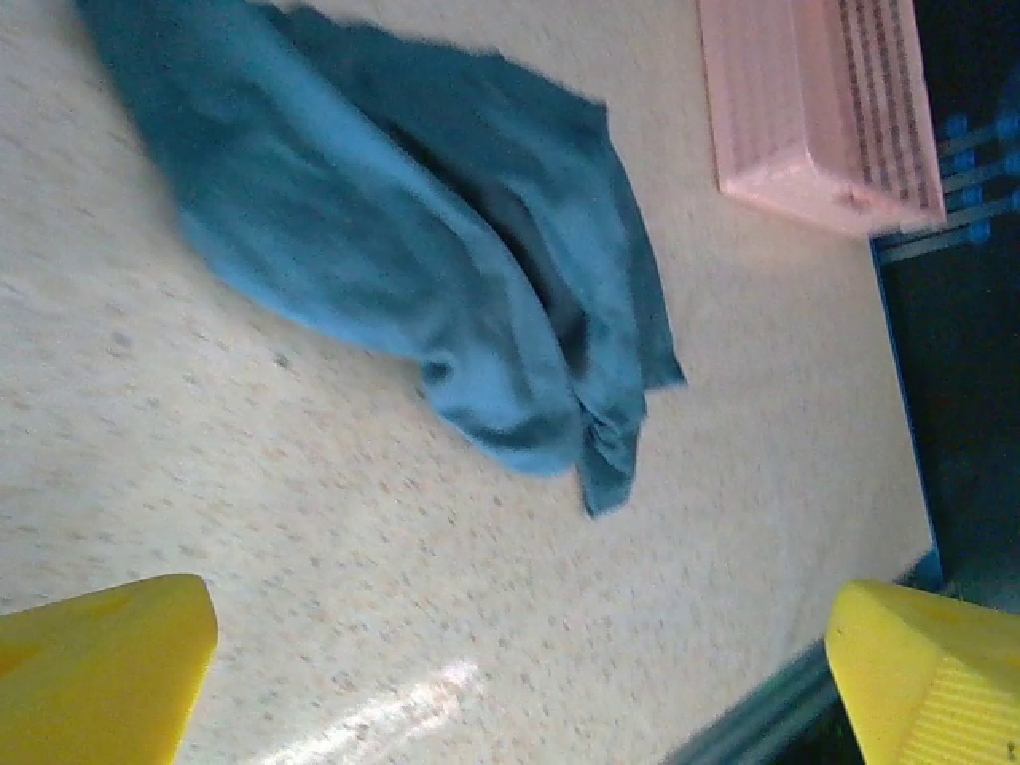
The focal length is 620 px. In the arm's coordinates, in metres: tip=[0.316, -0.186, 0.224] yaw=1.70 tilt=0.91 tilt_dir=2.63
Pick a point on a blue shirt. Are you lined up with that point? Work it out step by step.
Blue shirt: at (418, 263)
Going straight down, the gripper lands at: (214, 548)
Gap right in the image ≈ 0.058 m
Gap up in the image ≈ 0.121 m
Image right, in the arm's axes = (cos(yaw), sin(yaw)) = (cos(1.70), sin(1.70)) = (-0.129, 0.992)
Image up, in the arm's axes = (-sin(yaw), cos(yaw)) = (-0.992, -0.129)
Move = gap right · image right + gap up · image up = 0.058 · (-0.129, 0.992) + 0.121 · (-0.992, -0.129) = (-0.128, 0.042) m
Target = tip + move = (0.316, -0.186) + (-0.128, 0.042) = (0.188, -0.144) m
Length of the move = √((-0.128)² + 0.042²) = 0.135 m
Lined up (within 0.02 m)? 0.135 ≥ 0.02, so no
